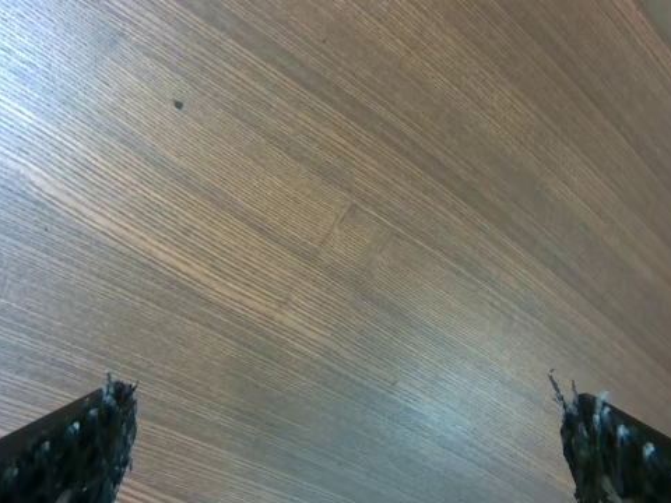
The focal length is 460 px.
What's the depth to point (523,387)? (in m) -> approx. 0.368 m
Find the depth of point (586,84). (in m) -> approx. 0.359 m
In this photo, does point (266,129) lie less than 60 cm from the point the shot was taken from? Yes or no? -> yes
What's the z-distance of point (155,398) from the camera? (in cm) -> approx. 28.0 cm
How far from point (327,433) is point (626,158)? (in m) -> approx. 0.338 m
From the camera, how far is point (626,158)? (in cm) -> approx. 38.0 cm
